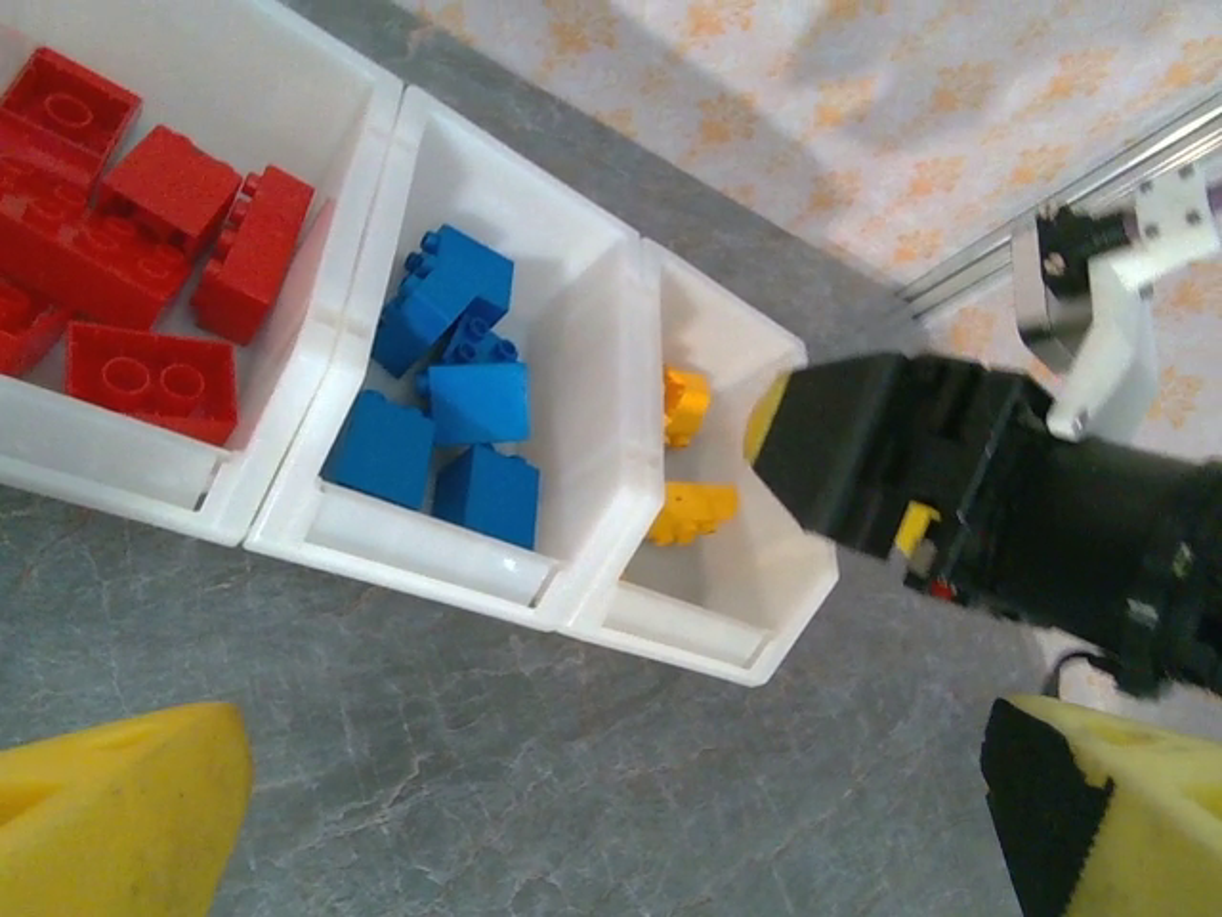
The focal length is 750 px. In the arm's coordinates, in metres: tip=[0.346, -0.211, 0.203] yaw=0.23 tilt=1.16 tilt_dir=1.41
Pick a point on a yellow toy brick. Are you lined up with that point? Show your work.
Yellow toy brick: at (684, 390)
Where the gripper would land, going straight down: (188, 846)
Offset right in the image ≈ 0.172 m
Offset up in the image ≈ 0.223 m
Image right, in the arm's axes = (cos(yaw), sin(yaw)) = (cos(0.23), sin(0.23)) = (0.974, 0.228)
Image up, in the arm's axes = (-sin(yaw), cos(yaw)) = (-0.228, 0.974)
Move = offset right × image right + offset up × image up = 0.172 × (0.974, 0.228) + 0.223 × (-0.228, 0.974) = (0.117, 0.256) m
Goal = tip + move = (0.346, -0.211) + (0.117, 0.256) = (0.463, 0.045) m
Length of the move = √(0.117² + 0.256²) = 0.281 m
Lined up (within 0.02 m)? 0.281 ≥ 0.02, so no
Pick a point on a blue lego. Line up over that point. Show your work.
Blue lego: at (485, 495)
Where the gripper would land, going straight down: (188, 846)
Offset right in the image ≈ 0.065 m
Offset up in the image ≈ 0.123 m
Image right, in the arm's axes = (cos(yaw), sin(yaw)) = (cos(0.23), sin(0.23)) = (0.974, 0.228)
Image up, in the arm's axes = (-sin(yaw), cos(yaw)) = (-0.228, 0.974)
Move = offset right × image right + offset up × image up = 0.065 × (0.974, 0.228) + 0.123 × (-0.228, 0.974) = (0.035, 0.135) m
Goal = tip + move = (0.346, -0.211) + (0.035, 0.135) = (0.381, -0.076) m
Length of the move = √(0.035² + 0.135²) = 0.139 m
Lined up to begin with (within 0.02 m)? 0.139 ≥ 0.02, so no
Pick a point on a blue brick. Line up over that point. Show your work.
Blue brick: at (478, 400)
Where the gripper would land, going straight down: (188, 846)
Offset right in the image ≈ 0.051 m
Offset up in the image ≈ 0.158 m
Image right, in the arm's axes = (cos(yaw), sin(yaw)) = (cos(0.23), sin(0.23)) = (0.974, 0.228)
Image up, in the arm's axes = (-sin(yaw), cos(yaw)) = (-0.228, 0.974)
Move = offset right × image right + offset up × image up = 0.051 × (0.974, 0.228) + 0.158 × (-0.228, 0.974) = (0.014, 0.166) m
Goal = tip + move = (0.346, -0.211) + (0.014, 0.166) = (0.360, -0.045) m
Length of the move = √(0.014² + 0.166²) = 0.167 m
Lined up to begin with (within 0.02 m)? 0.167 ≥ 0.02, so no
